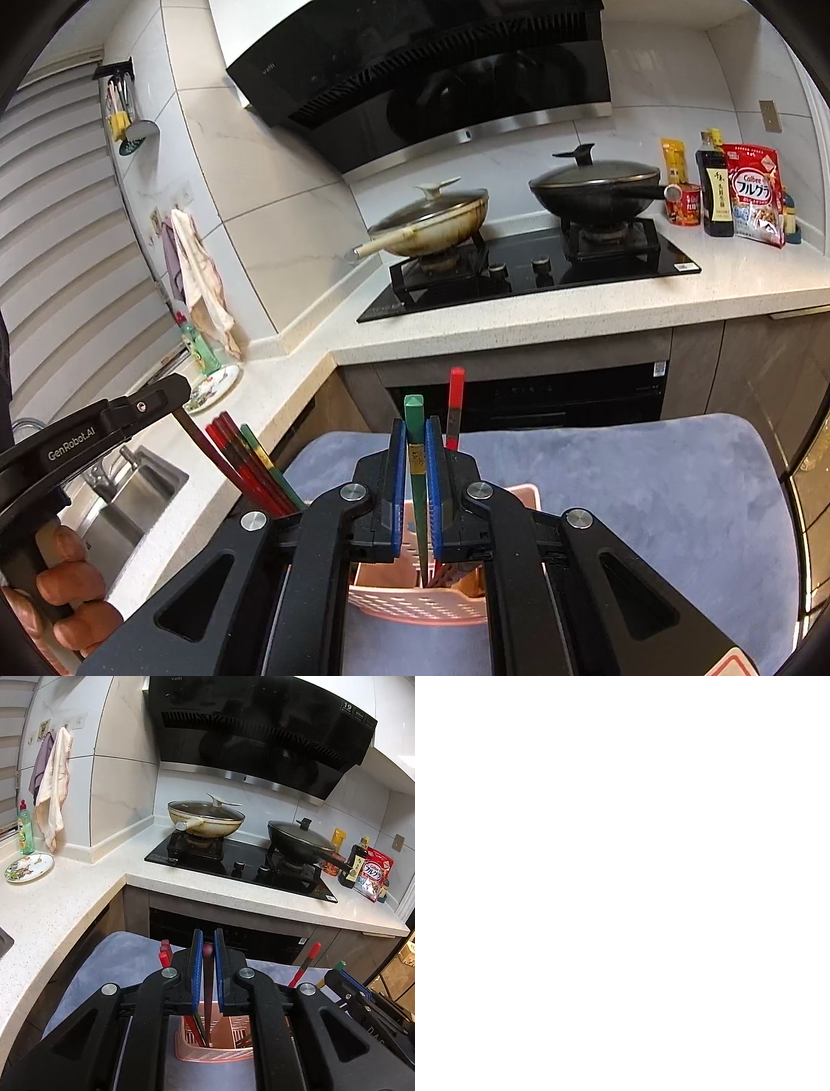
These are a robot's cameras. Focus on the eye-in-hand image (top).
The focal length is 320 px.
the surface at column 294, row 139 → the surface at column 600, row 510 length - 1.131 m.
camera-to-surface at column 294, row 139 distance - 0.794 m.
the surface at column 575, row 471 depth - 0.317 m.
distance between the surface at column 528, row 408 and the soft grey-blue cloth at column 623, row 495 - 0.360 m.
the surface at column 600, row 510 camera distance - 0.263 m.
